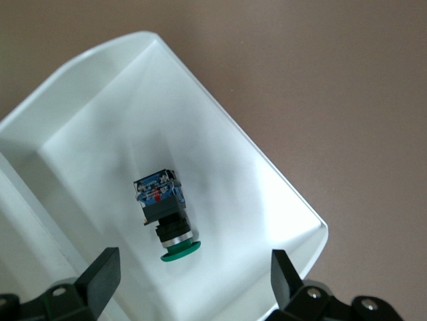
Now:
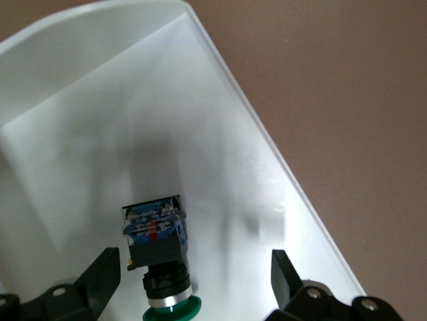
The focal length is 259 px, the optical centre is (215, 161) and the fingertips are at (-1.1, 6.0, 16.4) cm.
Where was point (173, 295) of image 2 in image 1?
[178, 236]
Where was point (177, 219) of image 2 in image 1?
[172, 184]
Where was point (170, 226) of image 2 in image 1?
[168, 189]
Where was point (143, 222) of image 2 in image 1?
[149, 189]
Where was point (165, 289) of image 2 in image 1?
[171, 232]
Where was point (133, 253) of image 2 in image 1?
[145, 212]
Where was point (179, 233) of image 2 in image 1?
[175, 194]
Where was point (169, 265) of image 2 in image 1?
[172, 217]
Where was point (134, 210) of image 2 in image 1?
[142, 183]
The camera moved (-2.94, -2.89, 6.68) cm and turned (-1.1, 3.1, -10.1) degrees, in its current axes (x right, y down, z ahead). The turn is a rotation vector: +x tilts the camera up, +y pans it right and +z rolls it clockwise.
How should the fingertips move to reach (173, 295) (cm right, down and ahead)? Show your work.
Same point in image 1: (178, 236)
Lens distortion: small
Without the rotation = (178, 236) rotated by (1.1, -3.1, 10.1) degrees = (152, 223)
Shift in y = 223 − 295 = -72 px
Pixels from centre = 223 − 161 = 62 px
Depth = (focal length × move down − pixels from centre × move ahead) / shift = (259 × (-2.89) − 62 × 6.68) / (-72) = (-748.51 − 414.16) / (-72) = -1162.67 / (-72) = 16.1 cm
Right of the camera = (x − centre x) × depth / focal length = (173 − 215) × 16.1 / 259 = -2.6 cm
Down from the camera = (y − centre y) × depth / focal length = (295 − 161) × 16.1 / 259 = 8.3 cm
Offset = (right, down, depth) − fingertips = (-2.6, 8.3, 16.1) − (-1.1, 6.0, 16.4) = (-1.5, 2.3, -0.3) cm
Is that point where the fingertips would close? no
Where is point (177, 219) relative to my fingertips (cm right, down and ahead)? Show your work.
Same point in image 1: (172, 184)
Lens distortion: small
Without the rotation = (172, 184) rotated by (1.1, -3.1, 10.1) degrees = (155, 170)
Shift in y = 170 − 219 = -49 px
Pixels from centre = 170 − 161 = 9 px
Depth = (focal length × move down − pixels from centre × move ahead) / shift = (259 × (-2.89) − 9 × 6.68) / (-49) = (-748.51 − 60.12) / (-49) = -808.63 / (-49) = 16.5 cm
Right of the camera = (x − centre x) × depth / focal length = (177 − 215) × 16.5 / 259 = -2.4 cm
Down from the camera = (y − centre y) × depth / focal length = (219 − 161) × 16.5 / 259 = 3.7 cm
Offset = (right, down, depth) − fingertips = (-2.4, 3.7, 16.5) − (-1.1, 6.0, 16.4) = (-1.3, -2.3, 0.1) cm
Is that point where the fingertips would close? no
